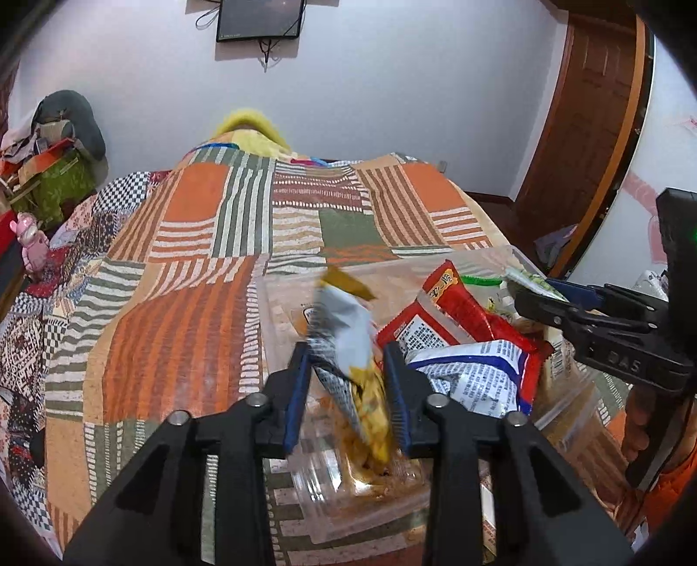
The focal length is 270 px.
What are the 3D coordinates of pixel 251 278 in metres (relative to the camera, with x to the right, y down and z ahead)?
(-0.113, -0.003, 0.297)

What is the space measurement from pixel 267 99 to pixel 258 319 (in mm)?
1313

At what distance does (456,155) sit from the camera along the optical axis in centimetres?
161.9

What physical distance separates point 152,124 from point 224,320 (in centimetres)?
142.2

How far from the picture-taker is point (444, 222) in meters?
0.518

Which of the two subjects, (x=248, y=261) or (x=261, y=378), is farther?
(x=248, y=261)

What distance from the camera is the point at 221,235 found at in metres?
0.415

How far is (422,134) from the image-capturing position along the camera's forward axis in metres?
1.451

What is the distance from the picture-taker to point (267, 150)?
636mm

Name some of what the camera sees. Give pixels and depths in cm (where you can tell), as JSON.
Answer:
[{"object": "red pack", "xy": [461, 304], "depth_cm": 18.0}, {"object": "blue-white pack", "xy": [471, 379], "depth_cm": 11.1}, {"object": "clear plastic bin", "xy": [283, 314]}, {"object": "patchwork blanket", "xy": [183, 304], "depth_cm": 25.3}, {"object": "wooden door", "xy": [584, 130]}]

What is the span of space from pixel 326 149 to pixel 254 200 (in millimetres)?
1110

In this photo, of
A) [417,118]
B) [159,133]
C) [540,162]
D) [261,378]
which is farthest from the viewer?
[540,162]

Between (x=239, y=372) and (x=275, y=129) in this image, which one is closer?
(x=239, y=372)

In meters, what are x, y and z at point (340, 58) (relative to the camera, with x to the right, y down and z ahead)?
(-0.047, -1.133, 1.013)

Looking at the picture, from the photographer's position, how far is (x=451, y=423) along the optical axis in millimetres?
65

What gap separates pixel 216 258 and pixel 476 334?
0.373 metres

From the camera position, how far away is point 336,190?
517 millimetres

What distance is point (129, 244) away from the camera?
0.358 m
